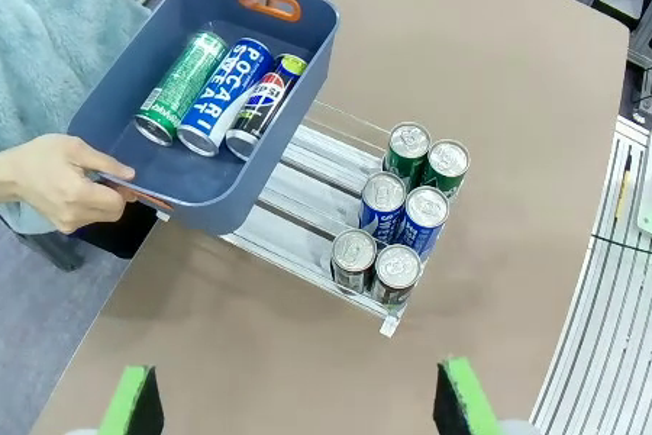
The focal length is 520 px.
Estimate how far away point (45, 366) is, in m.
1.553
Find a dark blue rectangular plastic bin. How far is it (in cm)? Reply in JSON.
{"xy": [212, 177], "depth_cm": 58.5}
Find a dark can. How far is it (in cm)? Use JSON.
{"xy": [265, 97], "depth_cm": 56.4}
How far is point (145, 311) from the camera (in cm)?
70.3
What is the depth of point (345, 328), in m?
0.678
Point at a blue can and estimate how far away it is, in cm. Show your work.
Location: (212, 115)
Edge pixels: (191, 150), (257, 42)
Size in pixels = √((257 − 191)² + (150 − 42)²) = 127 px
Physical size ≈ 14.9 cm
Depth = focal length × physical size ÷ size in pixels = 520 × 14.9 ÷ 127 = 61.0 cm
